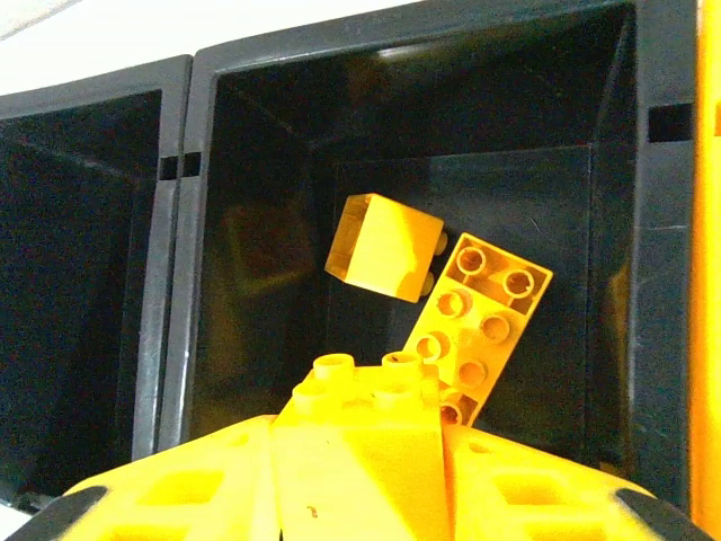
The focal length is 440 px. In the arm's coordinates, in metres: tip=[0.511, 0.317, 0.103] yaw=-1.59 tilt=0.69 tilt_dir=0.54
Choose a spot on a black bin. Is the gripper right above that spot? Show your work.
Black bin: at (626, 292)
Going straight down, the gripper lands at: (363, 445)
Error right in the picture: about 0.051 m
Error up in the picture: about 0.031 m
Picture right, in the arm's axes = (cos(yaw), sin(yaw)) = (cos(-1.59), sin(-1.59)) = (-0.019, -1.000)
Picture up, in the arm's axes = (-sin(yaw), cos(yaw)) = (1.000, -0.019)
Move = error right * picture right + error up * picture up = 0.051 * (-0.019, -1.000) + 0.031 * (1.000, -0.019) = (0.030, -0.052) m
Target = tip + move = (0.511, 0.317) + (0.030, -0.052) = (0.541, 0.265) m
Distance to move = sqrt(0.030^2 + (-0.052)^2) = 0.060 m
Lined up (within 0.02 m)? 0.060 >= 0.02, so no
